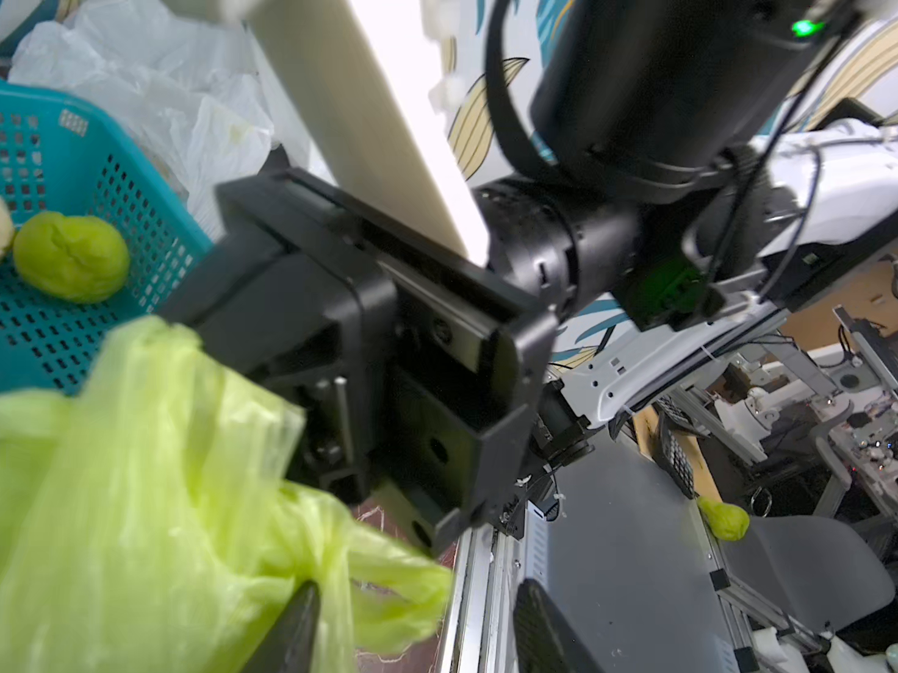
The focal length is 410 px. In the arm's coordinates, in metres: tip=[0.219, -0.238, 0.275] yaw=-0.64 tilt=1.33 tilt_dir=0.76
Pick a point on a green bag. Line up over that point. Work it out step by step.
Green bag: at (77, 550)
Going straight down, the gripper lands at: (417, 597)
Offset right in the image ≈ -0.067 m
Offset up in the image ≈ -0.006 m (measured parallel to the ground, though from here the point appears above the landing spot)
Image right, in the arm's axes = (cos(yaw), sin(yaw)) = (cos(-0.64), sin(-0.64)) = (0.802, -0.597)
Image up, in the arm's axes = (-sin(yaw), cos(yaw)) = (0.597, 0.802)
Move = offset right · image right + offset up · image up = -0.067 · (0.802, -0.597) + (-0.006) · (0.597, 0.802) = (-0.057, 0.035) m
Target = tip + move = (0.219, -0.238) + (-0.057, 0.035) = (0.162, -0.203) m
Length of the move = √((-0.057)² + 0.035²) = 0.067 m
Already lined up (within 0.02 m)? 0.067 ≥ 0.02, so no
